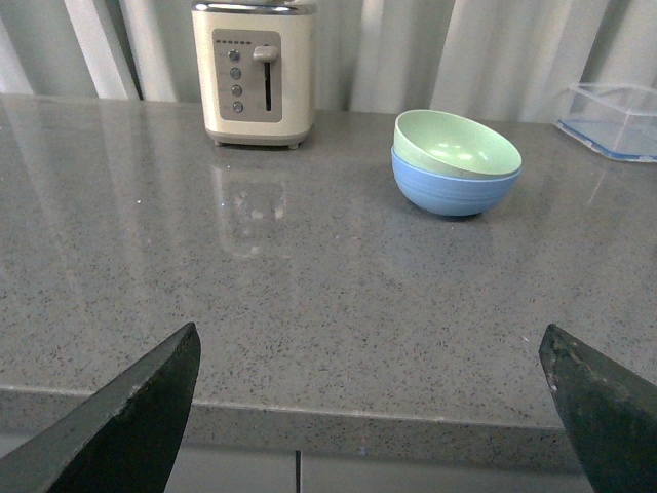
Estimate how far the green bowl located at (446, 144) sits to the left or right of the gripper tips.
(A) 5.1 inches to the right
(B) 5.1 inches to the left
(A) 5.1 inches to the right
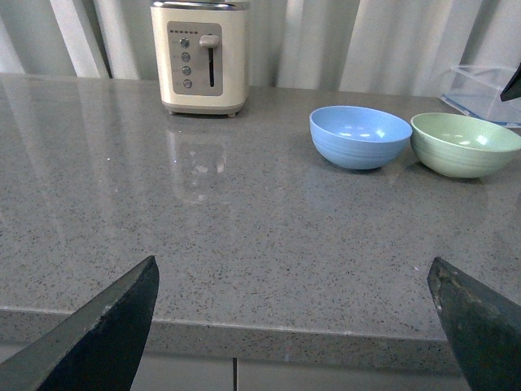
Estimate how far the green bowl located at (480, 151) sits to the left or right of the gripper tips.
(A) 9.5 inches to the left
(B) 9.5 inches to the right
(B) 9.5 inches to the right
